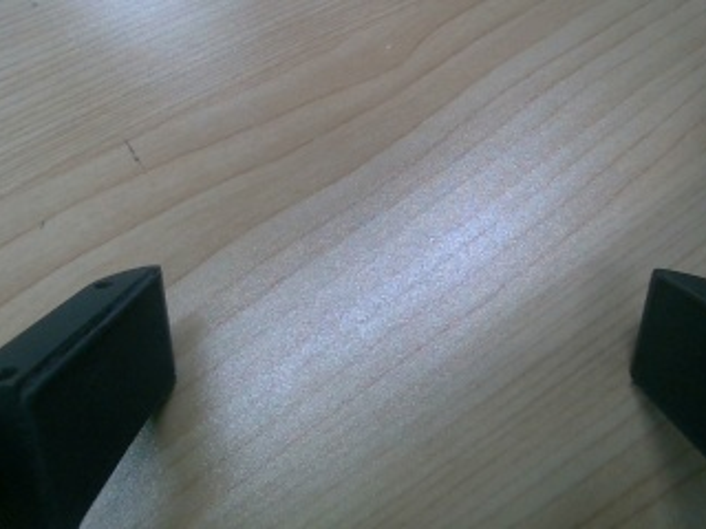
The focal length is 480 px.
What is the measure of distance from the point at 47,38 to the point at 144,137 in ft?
0.180

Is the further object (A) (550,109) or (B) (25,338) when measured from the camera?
(A) (550,109)

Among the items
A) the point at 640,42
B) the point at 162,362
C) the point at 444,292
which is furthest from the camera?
the point at 640,42

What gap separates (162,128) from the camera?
0.142m

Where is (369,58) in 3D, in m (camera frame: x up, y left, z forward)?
(0.065, -0.005, 0.149)

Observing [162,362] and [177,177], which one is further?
[177,177]

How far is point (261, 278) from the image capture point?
124mm

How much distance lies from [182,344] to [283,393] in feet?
0.093

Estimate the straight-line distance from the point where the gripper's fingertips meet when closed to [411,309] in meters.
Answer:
0.010

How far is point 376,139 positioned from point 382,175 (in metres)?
0.012

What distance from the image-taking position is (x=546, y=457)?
10.7cm

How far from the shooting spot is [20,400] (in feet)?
0.189

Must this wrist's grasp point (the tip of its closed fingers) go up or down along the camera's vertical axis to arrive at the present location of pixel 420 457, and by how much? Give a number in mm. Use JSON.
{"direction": "down", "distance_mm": 37}

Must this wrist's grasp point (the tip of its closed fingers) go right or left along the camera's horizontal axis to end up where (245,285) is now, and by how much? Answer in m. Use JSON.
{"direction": "left", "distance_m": 0.039}

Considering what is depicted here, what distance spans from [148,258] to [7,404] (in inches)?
2.87

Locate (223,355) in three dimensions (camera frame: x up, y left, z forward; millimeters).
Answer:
(-22, 32, 117)

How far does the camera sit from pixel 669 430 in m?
0.109

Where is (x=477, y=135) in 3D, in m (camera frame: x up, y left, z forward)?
(0.038, -0.036, 0.138)

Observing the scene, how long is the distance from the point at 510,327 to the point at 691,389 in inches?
1.69

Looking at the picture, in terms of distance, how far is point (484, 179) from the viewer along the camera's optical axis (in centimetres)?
13.3

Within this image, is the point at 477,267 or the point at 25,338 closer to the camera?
the point at 25,338

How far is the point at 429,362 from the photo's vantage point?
0.115m

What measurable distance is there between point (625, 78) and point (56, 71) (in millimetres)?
177

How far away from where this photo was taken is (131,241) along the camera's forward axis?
5.06 inches

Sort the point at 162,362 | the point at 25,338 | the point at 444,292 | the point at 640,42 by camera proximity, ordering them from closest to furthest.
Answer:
the point at 25,338, the point at 162,362, the point at 444,292, the point at 640,42

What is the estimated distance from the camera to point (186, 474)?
107mm

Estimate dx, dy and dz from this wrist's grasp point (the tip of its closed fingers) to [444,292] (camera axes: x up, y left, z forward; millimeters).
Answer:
(-1, -12, 9)
